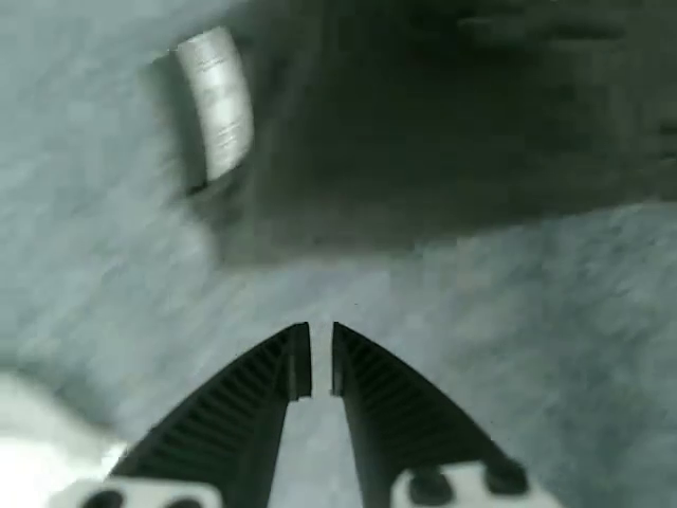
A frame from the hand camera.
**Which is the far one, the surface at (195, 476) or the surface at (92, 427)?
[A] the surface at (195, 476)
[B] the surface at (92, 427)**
B

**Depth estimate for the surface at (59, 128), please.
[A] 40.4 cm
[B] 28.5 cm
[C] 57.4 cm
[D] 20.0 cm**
D

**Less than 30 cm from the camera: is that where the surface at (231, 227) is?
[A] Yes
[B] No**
A

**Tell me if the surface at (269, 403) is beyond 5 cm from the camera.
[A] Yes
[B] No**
A

